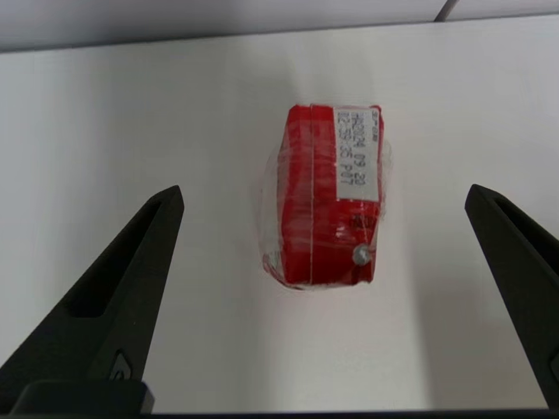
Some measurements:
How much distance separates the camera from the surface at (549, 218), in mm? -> 189 mm
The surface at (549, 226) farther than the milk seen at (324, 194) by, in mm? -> 97 mm
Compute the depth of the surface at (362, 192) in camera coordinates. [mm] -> 92 mm
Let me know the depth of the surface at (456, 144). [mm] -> 195 mm
